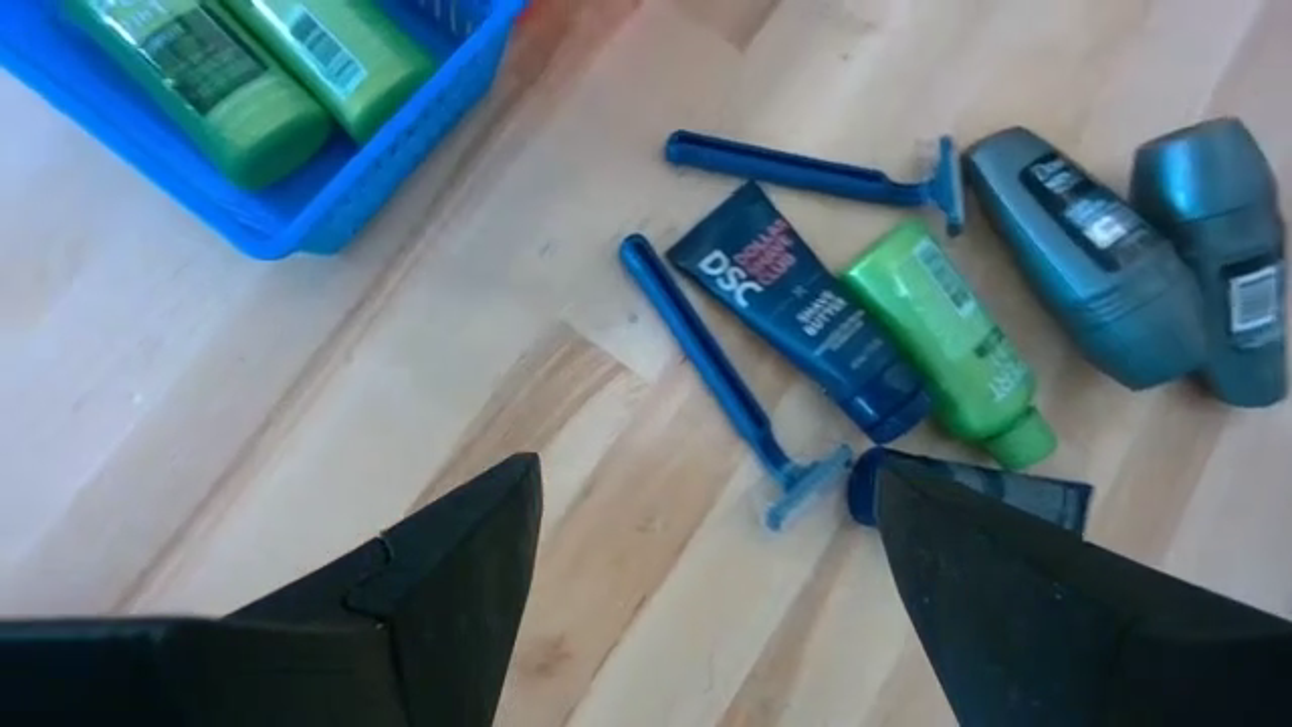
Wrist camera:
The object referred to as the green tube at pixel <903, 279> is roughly 9.9 centimeters long.
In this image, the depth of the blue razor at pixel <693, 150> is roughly 24.1 centimeters.
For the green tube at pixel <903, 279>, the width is 3.1 centimeters.
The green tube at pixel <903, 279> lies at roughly 22.9 centimeters from the camera.
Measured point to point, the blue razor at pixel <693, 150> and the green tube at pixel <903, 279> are 8.9 centimeters apart.
